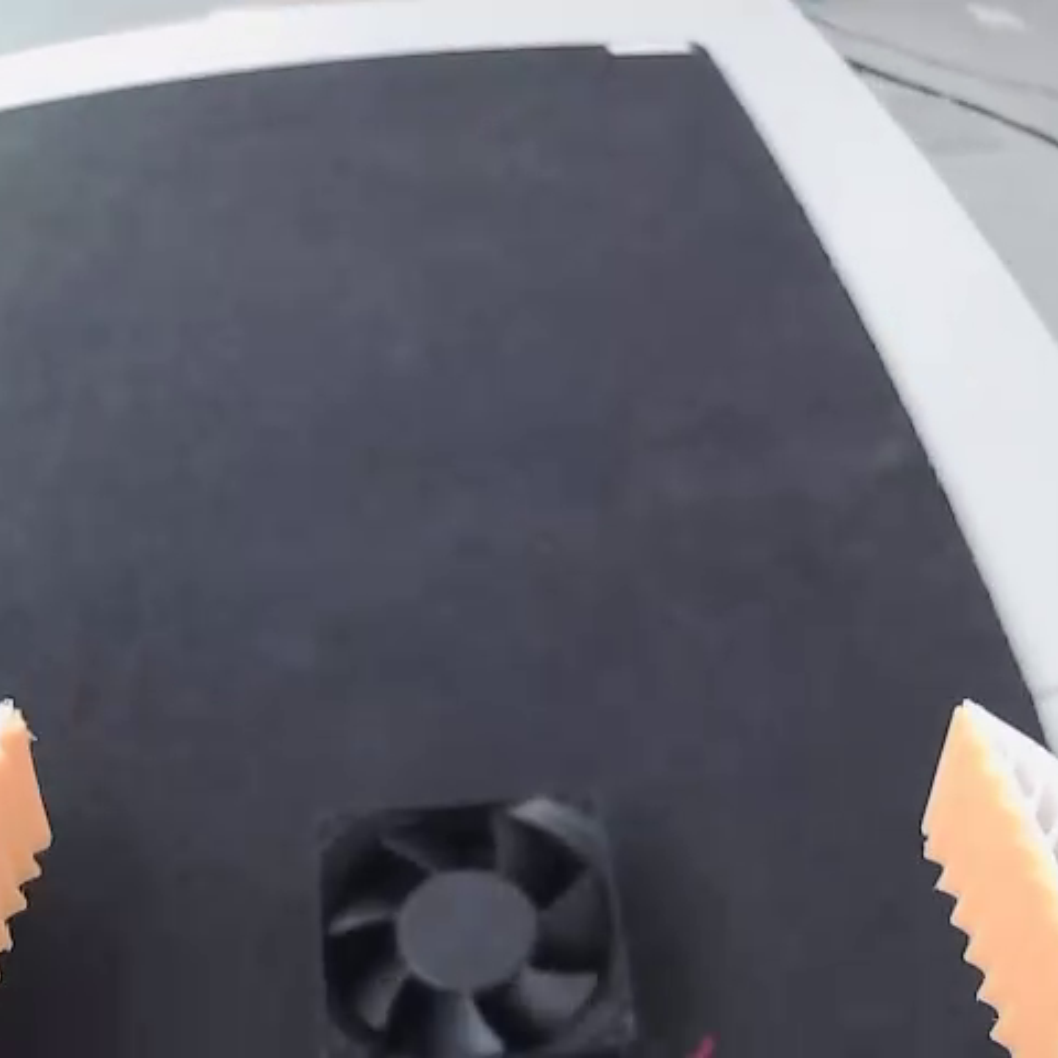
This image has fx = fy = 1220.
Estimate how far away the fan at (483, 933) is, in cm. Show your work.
Actual size: about 8.9 cm
Opposite edges: (325, 948), (615, 921)
Size in pixels = sqrt((615 - 325)^2 + (948 - 921)^2) = 291 px
Distance from the camera = focal length * actual size / size in pixels = 1220 * 8.9 / 291 = 37.3 cm
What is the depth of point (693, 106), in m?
0.79
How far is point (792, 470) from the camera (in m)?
0.53
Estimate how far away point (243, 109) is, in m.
0.81
